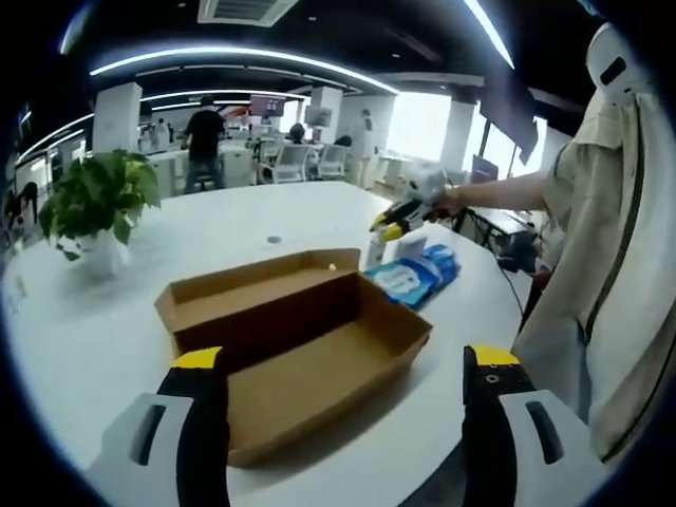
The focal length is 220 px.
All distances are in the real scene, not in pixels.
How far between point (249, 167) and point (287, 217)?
8.552ft

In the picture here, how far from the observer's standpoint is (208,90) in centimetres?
401.5

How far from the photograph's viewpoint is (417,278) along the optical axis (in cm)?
46.3

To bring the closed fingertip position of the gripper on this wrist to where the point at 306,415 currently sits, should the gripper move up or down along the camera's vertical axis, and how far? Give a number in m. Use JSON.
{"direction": "down", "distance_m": 0.151}

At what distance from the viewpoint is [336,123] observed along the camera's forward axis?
571.7 cm

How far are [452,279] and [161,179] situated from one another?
10.587 ft

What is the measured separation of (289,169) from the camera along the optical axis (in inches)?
101.90

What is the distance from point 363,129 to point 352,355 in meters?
3.688

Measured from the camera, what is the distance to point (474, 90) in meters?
3.154

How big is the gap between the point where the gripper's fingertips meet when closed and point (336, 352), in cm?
21.6

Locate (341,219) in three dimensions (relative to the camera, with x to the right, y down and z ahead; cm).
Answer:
(-1.6, -11.6, 79.2)

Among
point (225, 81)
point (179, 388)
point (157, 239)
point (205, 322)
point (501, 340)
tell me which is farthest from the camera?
point (225, 81)

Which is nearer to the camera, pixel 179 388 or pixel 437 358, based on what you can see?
pixel 179 388

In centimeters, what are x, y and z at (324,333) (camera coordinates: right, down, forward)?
(-3.5, 13.2, 34.4)

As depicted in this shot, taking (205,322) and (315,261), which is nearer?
(205,322)

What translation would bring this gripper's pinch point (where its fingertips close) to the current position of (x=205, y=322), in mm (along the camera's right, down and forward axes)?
(-163, 33, 90)

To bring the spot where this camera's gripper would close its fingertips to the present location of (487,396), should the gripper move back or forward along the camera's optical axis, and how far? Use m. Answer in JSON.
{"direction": "back", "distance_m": 0.066}

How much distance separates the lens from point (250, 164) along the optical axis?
2786 mm

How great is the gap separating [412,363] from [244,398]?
0.830 feet

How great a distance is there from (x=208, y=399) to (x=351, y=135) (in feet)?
12.952

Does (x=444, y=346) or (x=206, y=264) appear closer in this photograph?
(x=444, y=346)

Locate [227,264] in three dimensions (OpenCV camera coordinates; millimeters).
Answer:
(-269, 30, 456)

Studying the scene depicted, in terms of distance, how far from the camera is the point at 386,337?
1.100 ft

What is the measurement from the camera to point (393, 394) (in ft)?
0.857

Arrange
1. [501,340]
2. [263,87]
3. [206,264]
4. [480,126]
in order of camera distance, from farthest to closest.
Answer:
1. [263,87]
2. [480,126]
3. [206,264]
4. [501,340]

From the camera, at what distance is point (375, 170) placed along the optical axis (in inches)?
165.28

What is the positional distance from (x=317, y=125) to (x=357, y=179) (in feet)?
3.911
